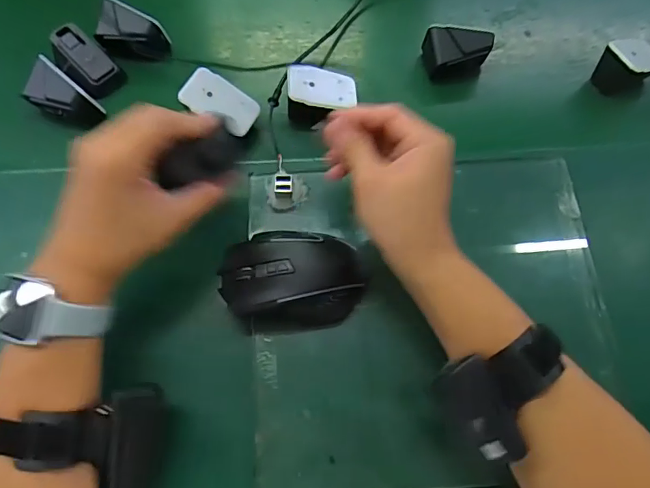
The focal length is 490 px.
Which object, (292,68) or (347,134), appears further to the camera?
(292,68)

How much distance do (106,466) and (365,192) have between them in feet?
0.854

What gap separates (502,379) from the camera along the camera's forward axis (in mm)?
316

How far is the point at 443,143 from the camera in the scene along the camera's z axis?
0.347 meters

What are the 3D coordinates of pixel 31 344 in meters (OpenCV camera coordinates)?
(-0.184, 0.063, 0.310)

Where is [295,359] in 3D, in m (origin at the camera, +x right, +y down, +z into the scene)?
(-0.024, 0.095, 0.399)

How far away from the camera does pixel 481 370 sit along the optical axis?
1.047 ft

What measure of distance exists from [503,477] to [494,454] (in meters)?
0.060

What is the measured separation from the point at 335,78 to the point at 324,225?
147 mm

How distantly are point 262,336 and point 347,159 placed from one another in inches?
6.24

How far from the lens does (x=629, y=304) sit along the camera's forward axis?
0.590m

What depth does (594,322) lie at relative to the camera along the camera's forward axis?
0.405 meters

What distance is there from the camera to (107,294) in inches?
13.32

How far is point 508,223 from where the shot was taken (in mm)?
461

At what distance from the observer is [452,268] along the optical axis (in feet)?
1.097

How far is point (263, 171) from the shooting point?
44.9 centimetres

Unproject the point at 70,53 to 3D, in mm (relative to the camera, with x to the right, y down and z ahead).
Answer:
(-244, -183, 474)

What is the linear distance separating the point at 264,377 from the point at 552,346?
0.217 m

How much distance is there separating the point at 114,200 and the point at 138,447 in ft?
0.558

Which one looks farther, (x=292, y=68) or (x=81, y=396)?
(x=292, y=68)

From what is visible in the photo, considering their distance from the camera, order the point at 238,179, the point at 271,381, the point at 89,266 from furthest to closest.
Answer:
the point at 238,179
the point at 271,381
the point at 89,266

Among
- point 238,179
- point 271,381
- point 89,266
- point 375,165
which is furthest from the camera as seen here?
point 238,179

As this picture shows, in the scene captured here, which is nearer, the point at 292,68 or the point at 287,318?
the point at 287,318
